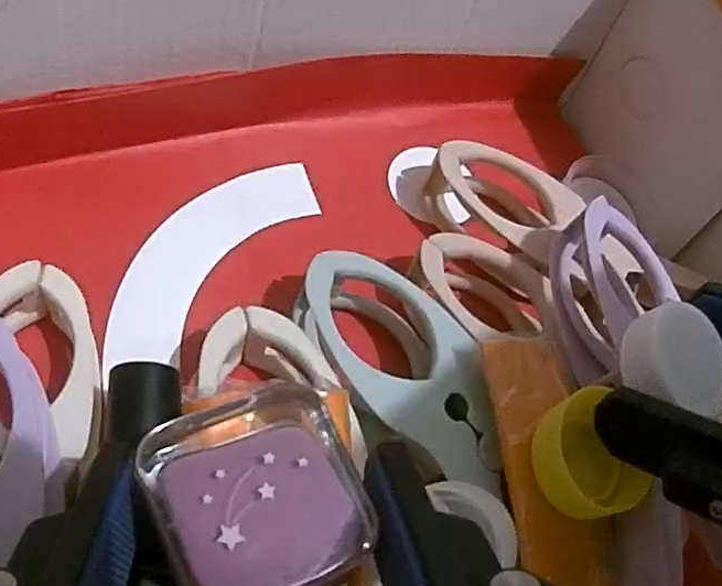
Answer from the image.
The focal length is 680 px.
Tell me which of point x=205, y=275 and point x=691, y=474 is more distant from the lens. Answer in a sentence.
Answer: Depth comparison of point x=205, y=275 and point x=691, y=474: the farther is point x=205, y=275.
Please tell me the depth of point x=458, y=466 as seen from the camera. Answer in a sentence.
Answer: Point x=458, y=466 has a depth from the camera of 15.6cm.
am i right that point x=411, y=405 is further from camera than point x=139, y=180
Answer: no
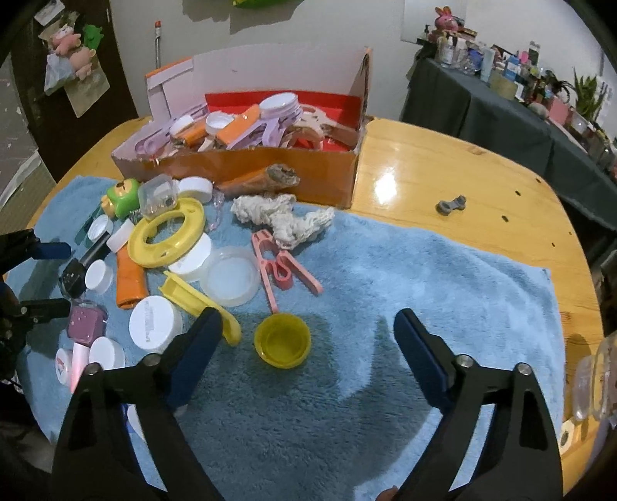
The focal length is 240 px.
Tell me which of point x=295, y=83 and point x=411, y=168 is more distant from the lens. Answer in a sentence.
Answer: Depth comparison of point x=295, y=83 and point x=411, y=168: the farther is point x=295, y=83.
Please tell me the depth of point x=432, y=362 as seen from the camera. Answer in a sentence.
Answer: Point x=432, y=362 has a depth from the camera of 6.9cm.
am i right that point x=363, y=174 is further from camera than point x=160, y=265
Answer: yes
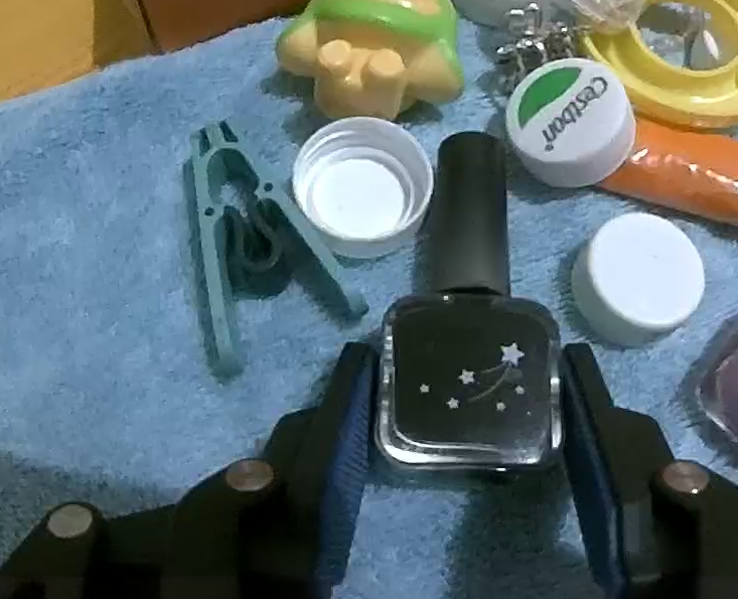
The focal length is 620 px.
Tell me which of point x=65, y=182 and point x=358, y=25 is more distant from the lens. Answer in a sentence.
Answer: Depth comparison of point x=65, y=182 and point x=358, y=25: the farther is point x=65, y=182.
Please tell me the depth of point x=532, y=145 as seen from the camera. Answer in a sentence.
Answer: Point x=532, y=145 has a depth from the camera of 13.8cm.
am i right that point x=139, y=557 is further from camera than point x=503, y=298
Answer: no
